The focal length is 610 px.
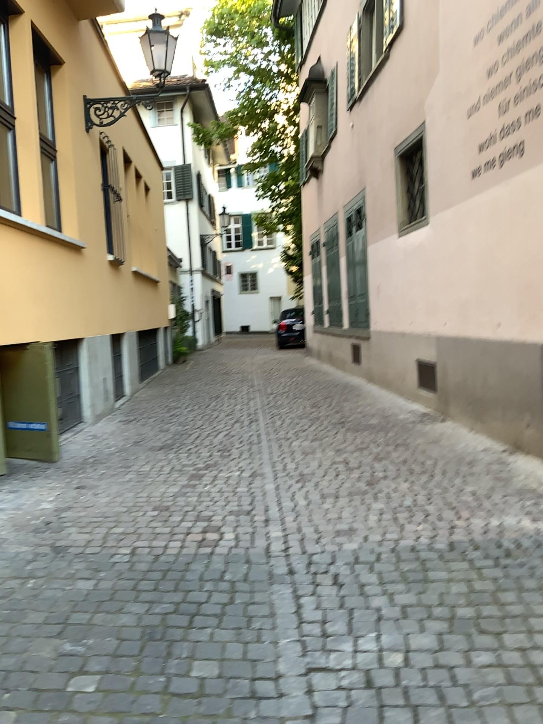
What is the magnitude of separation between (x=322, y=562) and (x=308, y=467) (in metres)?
1.69

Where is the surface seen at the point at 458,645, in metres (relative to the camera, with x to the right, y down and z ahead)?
(0.72, 1.11, 2.32)

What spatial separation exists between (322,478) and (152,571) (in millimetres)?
1788

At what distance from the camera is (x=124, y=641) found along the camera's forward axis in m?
2.38

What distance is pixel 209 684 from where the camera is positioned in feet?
7.04

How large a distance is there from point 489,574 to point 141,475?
2761 mm

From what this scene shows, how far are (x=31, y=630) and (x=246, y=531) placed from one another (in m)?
1.40

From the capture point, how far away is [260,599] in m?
2.76

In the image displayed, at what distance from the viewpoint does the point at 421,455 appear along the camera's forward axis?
192 inches

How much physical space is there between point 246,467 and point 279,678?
2752mm

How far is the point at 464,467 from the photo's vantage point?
4.53 metres

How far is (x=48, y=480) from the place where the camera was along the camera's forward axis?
455cm

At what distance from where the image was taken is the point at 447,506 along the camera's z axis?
12.4ft

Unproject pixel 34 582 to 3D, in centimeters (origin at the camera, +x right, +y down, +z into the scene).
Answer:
(-113, 109, 290)

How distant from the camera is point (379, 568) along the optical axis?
3037 mm

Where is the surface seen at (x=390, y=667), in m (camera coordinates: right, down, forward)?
(0.44, 1.14, 2.20)

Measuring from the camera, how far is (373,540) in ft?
11.1
